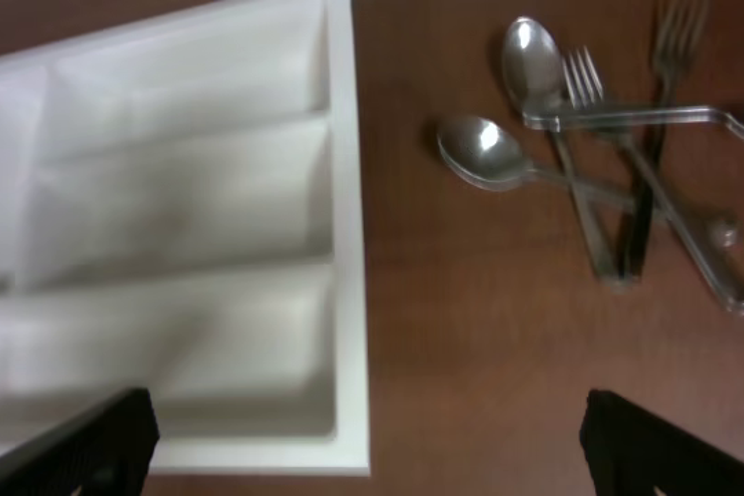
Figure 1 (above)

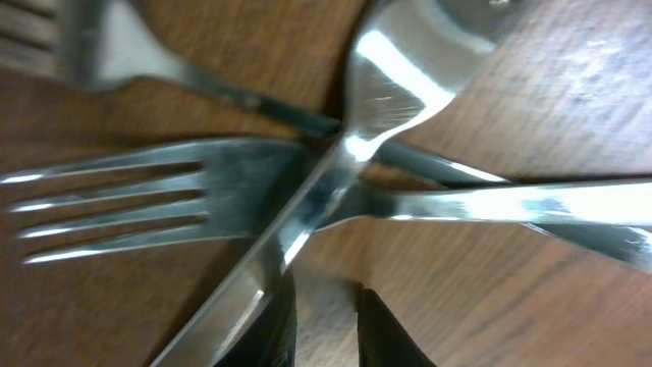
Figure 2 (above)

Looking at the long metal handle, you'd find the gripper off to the right in this shot.
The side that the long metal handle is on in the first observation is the right.
